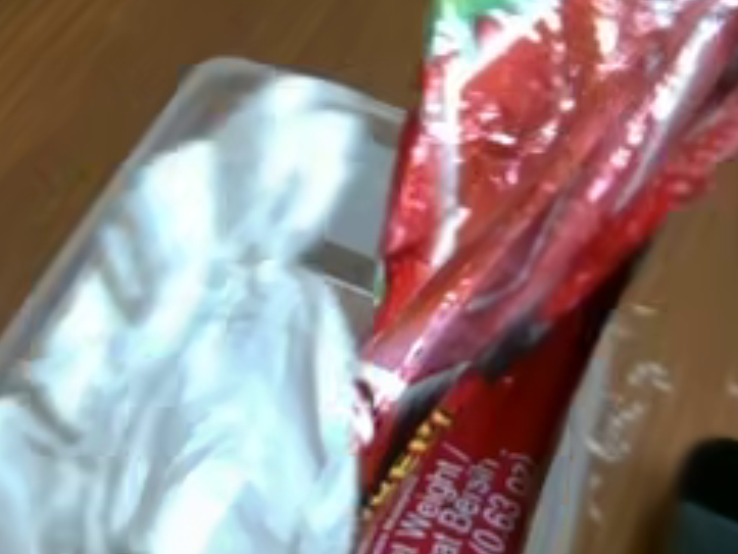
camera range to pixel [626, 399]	48.0 centimetres.
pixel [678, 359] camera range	50.2 centimetres.
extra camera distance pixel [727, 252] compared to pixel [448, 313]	44.9 centimetres.
